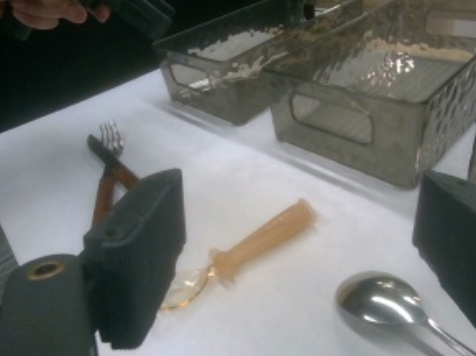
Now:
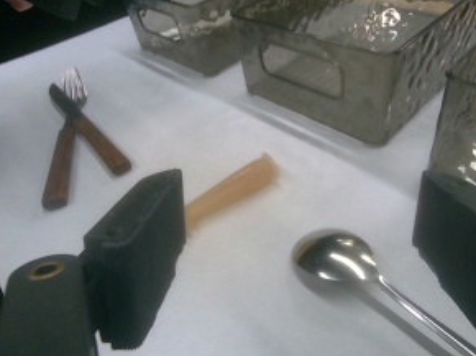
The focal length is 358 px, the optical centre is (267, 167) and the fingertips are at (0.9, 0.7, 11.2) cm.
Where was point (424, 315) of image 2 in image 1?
[472, 355]
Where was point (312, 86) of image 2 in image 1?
[342, 133]
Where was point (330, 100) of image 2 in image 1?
[360, 146]
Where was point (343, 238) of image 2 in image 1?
[384, 281]
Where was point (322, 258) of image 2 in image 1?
[365, 301]
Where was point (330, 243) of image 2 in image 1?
[372, 286]
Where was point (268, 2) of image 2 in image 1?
[294, 56]
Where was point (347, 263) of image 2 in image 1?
[391, 305]
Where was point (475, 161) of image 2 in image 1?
out of view
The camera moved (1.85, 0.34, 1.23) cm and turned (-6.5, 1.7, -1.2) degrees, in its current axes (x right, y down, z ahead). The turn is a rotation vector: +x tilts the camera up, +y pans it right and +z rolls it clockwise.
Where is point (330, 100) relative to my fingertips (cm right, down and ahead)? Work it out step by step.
Match in image 1: (360, 146)
Lens distortion: small
With the camera's turn undone = (360, 146) rotated by (6.5, -1.7, 1.2) degrees = (351, 107)
Disparity in x = 351 - 330 = 21 px
Pixels from centre = 351 - 267 = 84 px
Depth = (focal length * move right - pixels from centre * move ahead) / disparity = (358 * 1.85 - 84 * 1.23) / 21 = (662.3 - 103.32) / 21 = 558.98 / 21 = 26.6 cm
Right of the camera = (x - centre x) * depth / focal length = (330 - 267) * 26.6 / 358 = 4.7 cm
Down from the camera = (y - centre y) * depth / focal length = (100 - 167) * 26.6 / 358 = -5.0 cm
From the fingertips = (right, down, depth) - fingertips = (4.7, -5.0, 26.6) - (0.9, 0.7, 11.2) = (3.8, -5.7, 15.4) cm
Would the fingertips close on that exact spot? no
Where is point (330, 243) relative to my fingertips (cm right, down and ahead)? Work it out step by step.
Match in image 1: (372, 286)
Lens distortion: small
With the camera's turn undone = (372, 286) rotated by (6.5, -1.7, 1.2) degrees = (356, 244)
Disparity in x = 356 - 330 = 26 px
Pixels from centre = 356 - 267 = 89 px
Depth = (focal length * move right - pixels from centre * move ahead) / disparity = (358 * 1.85 - 89 * 1.23) / 26 = (662.3 - 109.47) / 26 = 552.83 / 26 = 21.3 cm
Right of the camera = (x - centre x) * depth / focal length = (330 - 267) * 21.3 / 358 = 3.7 cm
Down from the camera = (y - centre y) * depth / focal length = (243 - 167) * 21.3 / 358 = 4.5 cm
From the fingertips = (right, down, depth) - fingertips = (3.7, 4.5, 21.3) - (0.9, 0.7, 11.2) = (2.8, 3.8, 10.1) cm
Would the fingertips close on that exact spot? no
